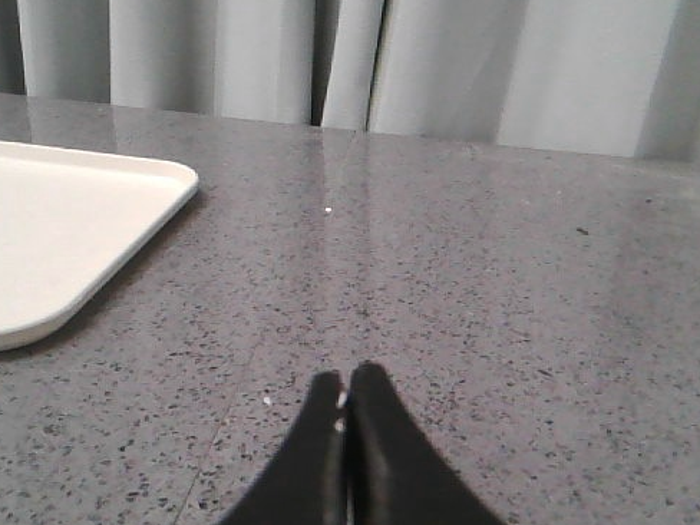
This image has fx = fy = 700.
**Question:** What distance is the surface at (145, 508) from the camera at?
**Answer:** Approximately 220 millimeters.

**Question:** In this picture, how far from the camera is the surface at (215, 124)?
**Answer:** Approximately 617 millimeters.

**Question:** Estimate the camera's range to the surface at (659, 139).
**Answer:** Approximately 623 millimeters.

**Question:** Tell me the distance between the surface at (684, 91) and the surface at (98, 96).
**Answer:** Approximately 547 millimeters.

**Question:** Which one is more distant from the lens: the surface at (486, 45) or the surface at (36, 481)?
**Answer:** The surface at (486, 45).

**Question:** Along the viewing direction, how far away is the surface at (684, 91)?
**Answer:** Approximately 612 millimeters.

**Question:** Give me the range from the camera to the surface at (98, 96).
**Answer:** Approximately 697 millimeters.

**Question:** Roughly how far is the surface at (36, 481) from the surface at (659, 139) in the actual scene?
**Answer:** Approximately 571 millimeters.

